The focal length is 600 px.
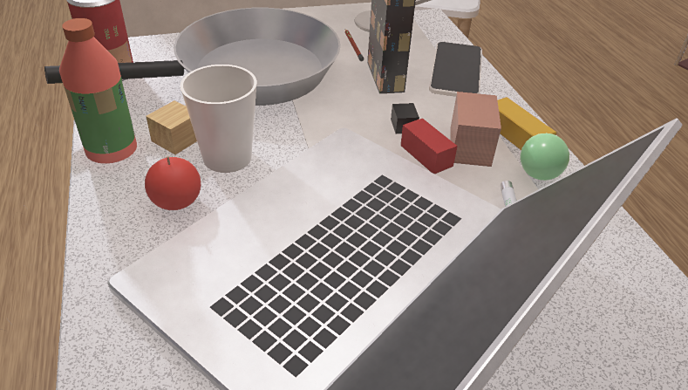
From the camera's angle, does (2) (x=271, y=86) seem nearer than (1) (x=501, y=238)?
No

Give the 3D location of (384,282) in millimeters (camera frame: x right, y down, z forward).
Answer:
(40, 86, 592)

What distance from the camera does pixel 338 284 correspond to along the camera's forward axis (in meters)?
0.588

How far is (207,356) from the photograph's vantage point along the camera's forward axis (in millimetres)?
524

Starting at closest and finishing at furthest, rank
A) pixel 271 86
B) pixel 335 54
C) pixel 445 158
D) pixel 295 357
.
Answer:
pixel 295 357, pixel 445 158, pixel 271 86, pixel 335 54

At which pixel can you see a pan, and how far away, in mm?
(251,48), 954 mm

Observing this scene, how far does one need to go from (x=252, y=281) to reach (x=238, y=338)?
0.217ft

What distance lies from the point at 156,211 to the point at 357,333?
28.0 centimetres

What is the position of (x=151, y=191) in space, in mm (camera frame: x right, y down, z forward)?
(-207, -4, 649)

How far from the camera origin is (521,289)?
384 mm

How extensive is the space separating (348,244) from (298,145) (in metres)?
0.200

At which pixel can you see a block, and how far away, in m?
[428,146], 0.729 m

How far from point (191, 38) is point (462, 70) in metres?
0.412

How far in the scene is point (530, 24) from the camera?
8.626 ft

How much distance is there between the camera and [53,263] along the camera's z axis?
1.516m

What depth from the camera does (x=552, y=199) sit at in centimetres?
54.9

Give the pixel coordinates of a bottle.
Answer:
(96, 95)

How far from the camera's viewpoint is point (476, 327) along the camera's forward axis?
1.239 ft

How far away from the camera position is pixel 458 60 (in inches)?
36.99

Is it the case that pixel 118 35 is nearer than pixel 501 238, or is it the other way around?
pixel 501 238
